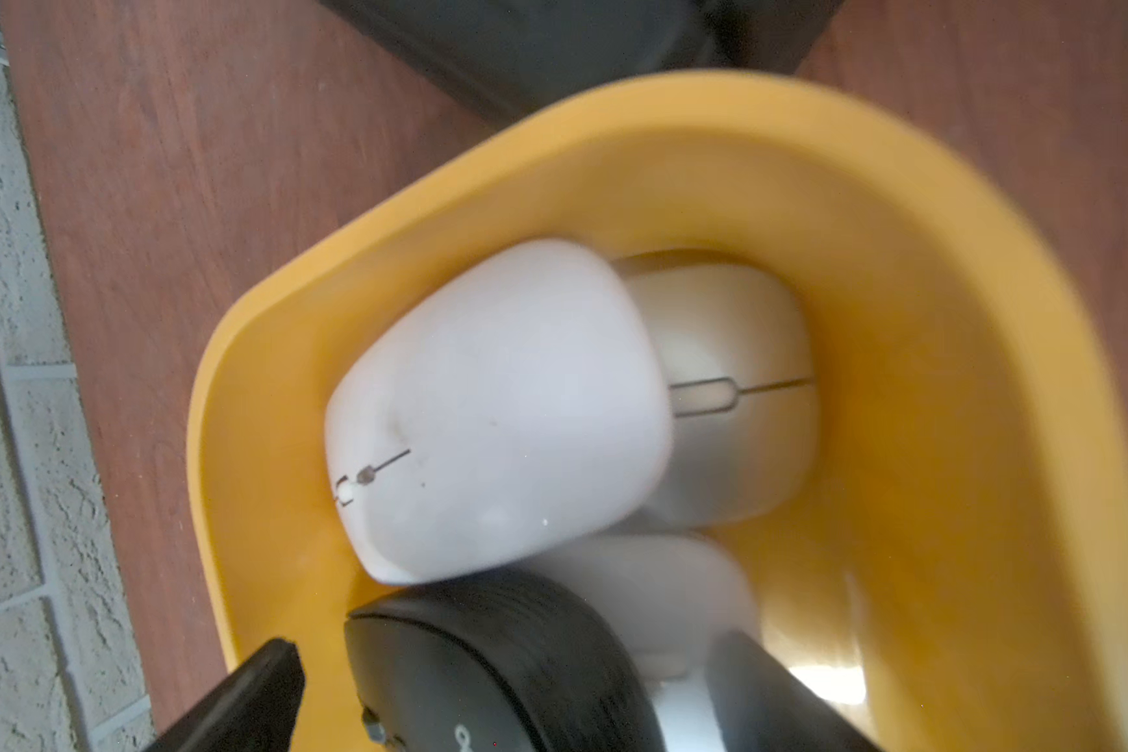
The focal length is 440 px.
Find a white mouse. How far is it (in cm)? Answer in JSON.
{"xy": [721, 315], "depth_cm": 9.6}
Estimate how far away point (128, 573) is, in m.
0.302
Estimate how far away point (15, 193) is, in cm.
35.0
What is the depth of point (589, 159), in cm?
6.6
